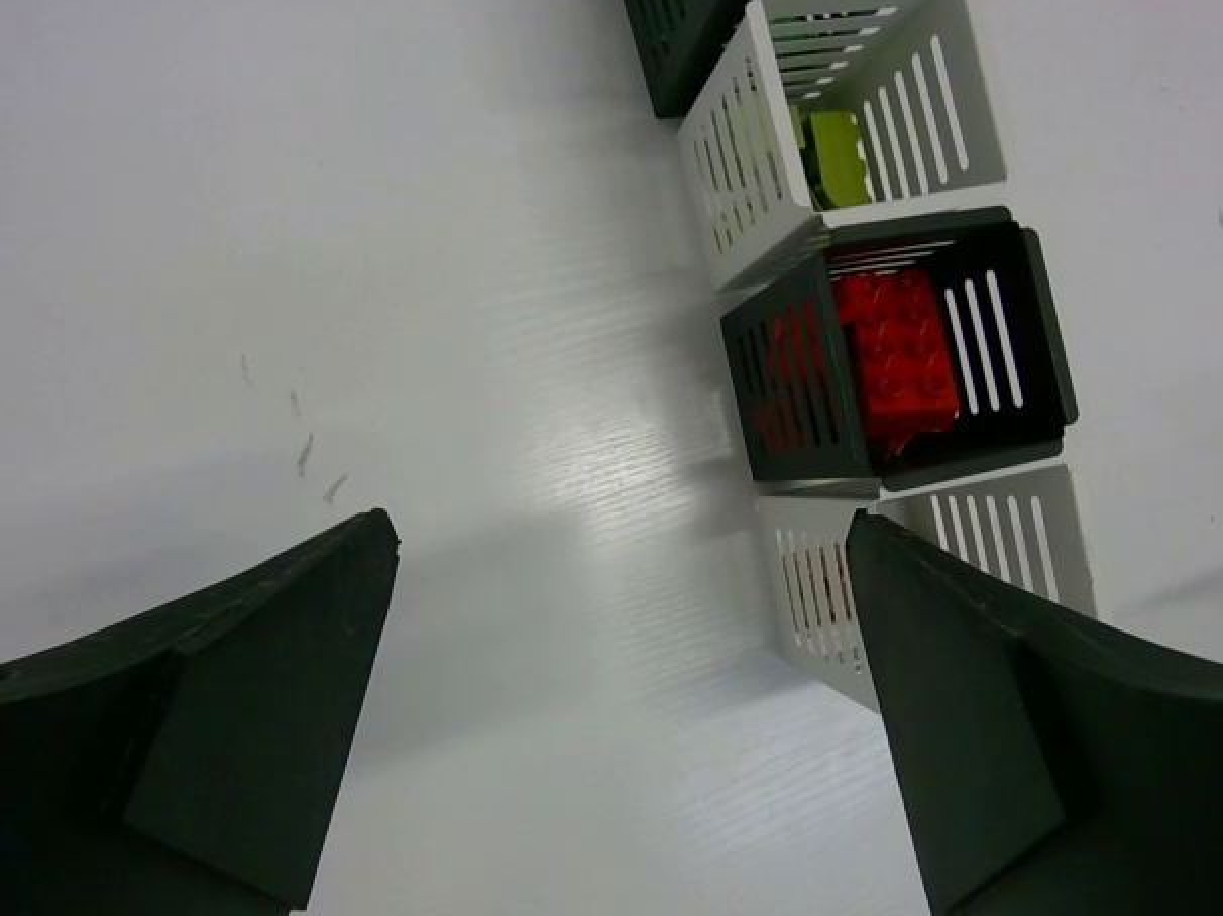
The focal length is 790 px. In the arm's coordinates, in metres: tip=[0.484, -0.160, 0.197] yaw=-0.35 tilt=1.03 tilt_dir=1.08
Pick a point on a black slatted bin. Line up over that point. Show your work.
Black slatted bin: pixel (810, 422)
Where the gripper would land: (537, 539)
Error right in the picture: about 0.088 m
Error up in the picture: about 0.039 m
Picture right, in the arm's axes = (cos(yaw), sin(yaw)) = (cos(-0.35), sin(-0.35)) = (0.939, -0.343)
Picture up, in the arm's axes = (-sin(yaw), cos(yaw)) = (0.343, 0.939)
Move = error right * picture right + error up * picture up = 0.088 * (0.939, -0.343) + 0.039 * (0.343, 0.939) = (0.096, 0.006) m
Goal = tip + move = (0.484, -0.160) + (0.096, 0.006) = (0.580, -0.154) m
Distance to move = sqrt(0.096^2 + 0.006^2) = 0.096 m
Already lined up (within 0.02 m)? 0.096 >= 0.02, so no
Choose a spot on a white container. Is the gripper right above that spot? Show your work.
White container: pixel (880, 49)
Where the gripper would land: (537, 539)
Error right in the picture: about 0.126 m
Error up in the picture: about 0.191 m
Picture right, in the arm's axes = (cos(yaw), sin(yaw)) = (cos(-0.35), sin(-0.35)) = (0.939, -0.343)
Picture up, in the arm's axes = (-sin(yaw), cos(yaw)) = (0.343, 0.939)
Move = error right * picture right + error up * picture up = 0.126 * (0.939, -0.343) + 0.191 * (0.343, 0.939) = (0.184, 0.136) m
Goal = tip + move = (0.484, -0.160) + (0.184, 0.136) = (0.668, -0.024) m
Distance to move = sqrt(0.184^2 + 0.136^2) = 0.229 m
Lined up (within 0.02 m)? 0.229 >= 0.02, so no
